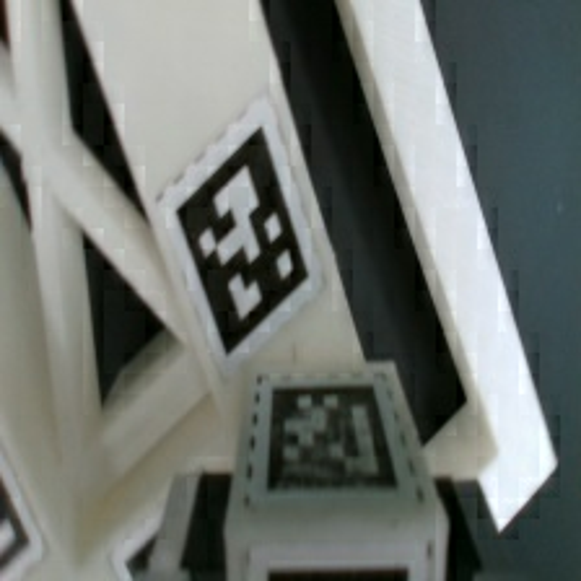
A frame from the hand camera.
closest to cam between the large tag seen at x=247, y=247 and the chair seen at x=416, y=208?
large tag
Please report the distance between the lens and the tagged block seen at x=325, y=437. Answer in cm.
6.9
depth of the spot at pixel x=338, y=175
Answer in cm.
17.8
